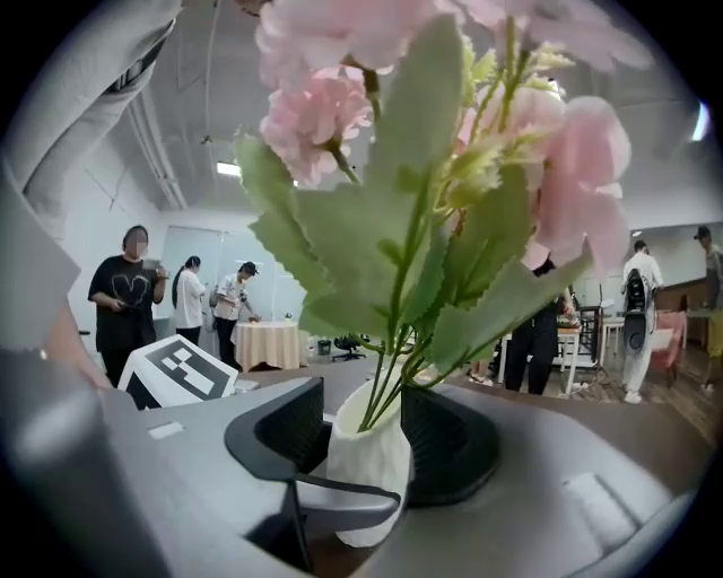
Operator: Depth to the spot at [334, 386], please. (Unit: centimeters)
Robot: About 51.8cm
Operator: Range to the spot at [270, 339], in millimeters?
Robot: About 1943mm
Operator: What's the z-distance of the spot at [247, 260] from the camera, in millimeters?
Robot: About 2740mm
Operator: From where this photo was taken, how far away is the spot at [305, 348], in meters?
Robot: About 3.001m
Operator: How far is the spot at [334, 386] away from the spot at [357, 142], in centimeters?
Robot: About 319.6cm
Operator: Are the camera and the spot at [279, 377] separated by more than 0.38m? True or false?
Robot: True
